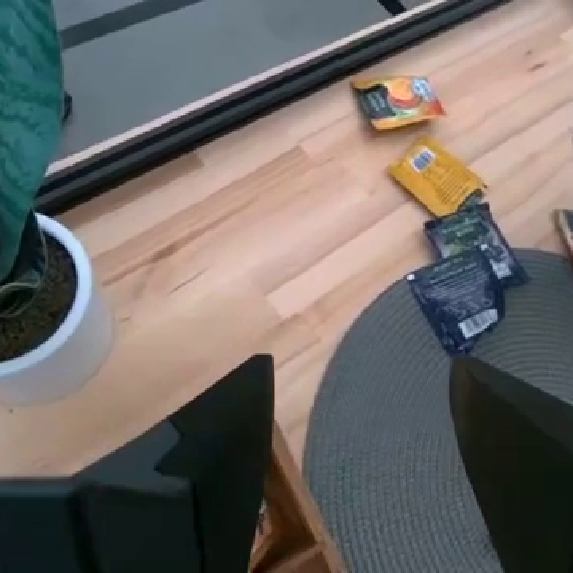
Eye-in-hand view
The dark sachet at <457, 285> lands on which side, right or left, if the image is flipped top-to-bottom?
right

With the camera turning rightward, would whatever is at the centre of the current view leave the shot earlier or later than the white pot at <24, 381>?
later

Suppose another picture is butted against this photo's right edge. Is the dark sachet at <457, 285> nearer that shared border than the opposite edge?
yes

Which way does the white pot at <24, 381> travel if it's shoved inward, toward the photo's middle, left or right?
right

